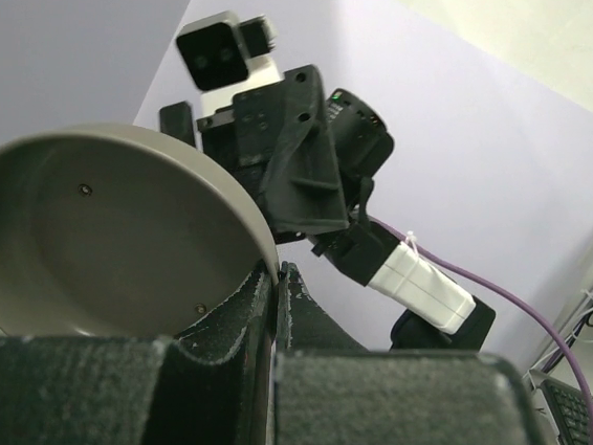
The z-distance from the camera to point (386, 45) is 832 mm.
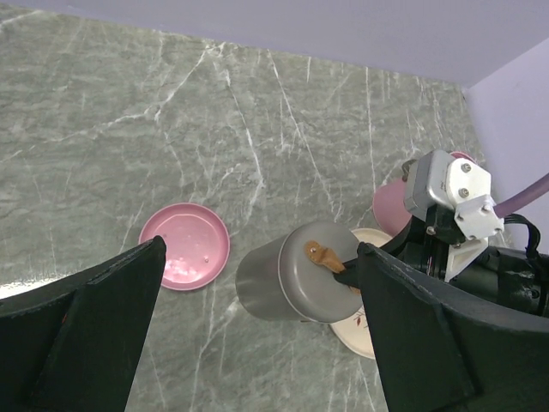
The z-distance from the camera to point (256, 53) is 603 mm.
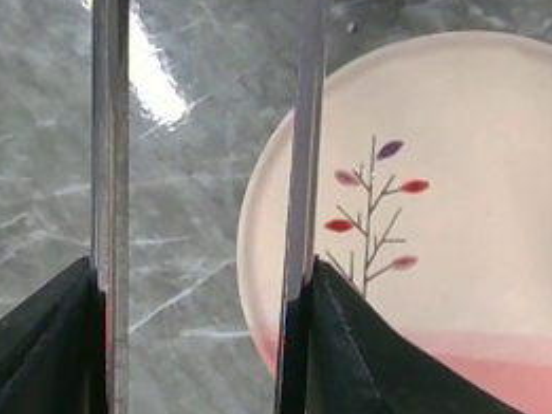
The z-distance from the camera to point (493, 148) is 382 mm.
